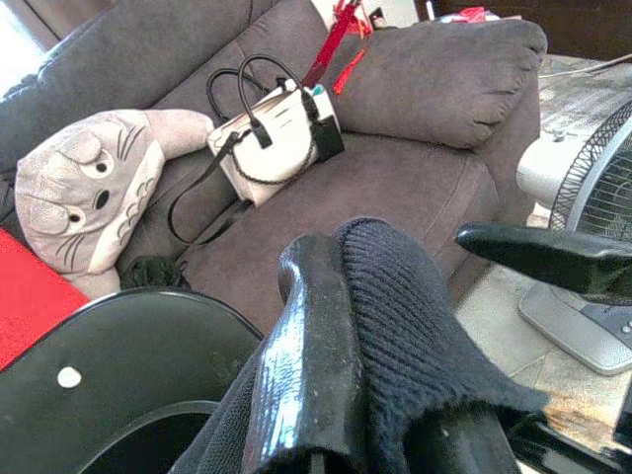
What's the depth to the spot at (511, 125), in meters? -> 0.802 meters.
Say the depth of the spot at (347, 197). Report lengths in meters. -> 0.813 meters.
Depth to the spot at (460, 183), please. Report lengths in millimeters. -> 767 millimeters.
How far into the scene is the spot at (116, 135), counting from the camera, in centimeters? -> 79.7 centimeters.
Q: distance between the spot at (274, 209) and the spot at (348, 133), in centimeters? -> 28.9 centimeters.
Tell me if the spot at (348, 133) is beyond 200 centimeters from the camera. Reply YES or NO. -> NO.
